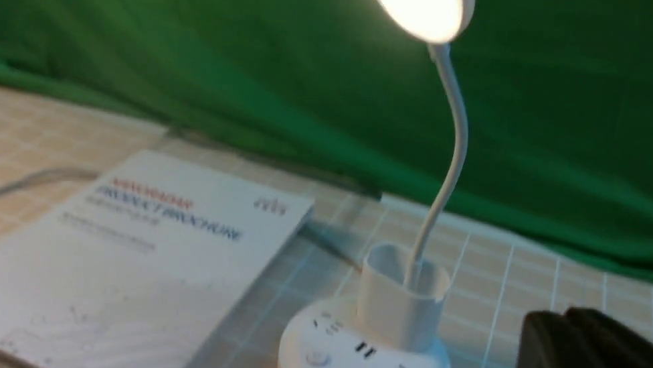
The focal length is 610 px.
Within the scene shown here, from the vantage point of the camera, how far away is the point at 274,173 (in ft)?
2.272

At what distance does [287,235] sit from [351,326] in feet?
0.358

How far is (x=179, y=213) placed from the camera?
552 millimetres

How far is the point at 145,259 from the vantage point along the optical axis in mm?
502

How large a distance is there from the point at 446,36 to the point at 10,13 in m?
0.674

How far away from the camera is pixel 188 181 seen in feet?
1.942

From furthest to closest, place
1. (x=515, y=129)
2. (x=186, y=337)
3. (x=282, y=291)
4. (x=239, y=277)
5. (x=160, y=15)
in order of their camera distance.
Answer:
(x=160, y=15), (x=515, y=129), (x=282, y=291), (x=239, y=277), (x=186, y=337)

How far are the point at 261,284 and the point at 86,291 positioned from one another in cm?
15.0

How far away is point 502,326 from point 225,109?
0.393 metres

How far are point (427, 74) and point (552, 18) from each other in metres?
0.127

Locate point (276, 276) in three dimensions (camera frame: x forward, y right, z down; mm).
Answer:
(563, -46, 86)

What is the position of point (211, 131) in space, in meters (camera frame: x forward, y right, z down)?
(0.736, -0.138, -0.064)

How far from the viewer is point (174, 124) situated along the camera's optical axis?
0.757 metres

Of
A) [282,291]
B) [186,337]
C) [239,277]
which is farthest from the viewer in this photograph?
[282,291]

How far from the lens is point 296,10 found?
2.101ft

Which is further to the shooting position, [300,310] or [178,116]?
[178,116]

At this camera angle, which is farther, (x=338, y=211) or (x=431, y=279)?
(x=338, y=211)

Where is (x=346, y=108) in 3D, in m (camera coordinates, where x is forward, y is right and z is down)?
(0.667, 0.022, -0.083)

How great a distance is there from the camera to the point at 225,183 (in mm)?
597

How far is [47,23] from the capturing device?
780mm

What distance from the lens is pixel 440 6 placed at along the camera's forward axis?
0.322 metres

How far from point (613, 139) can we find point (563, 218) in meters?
0.098
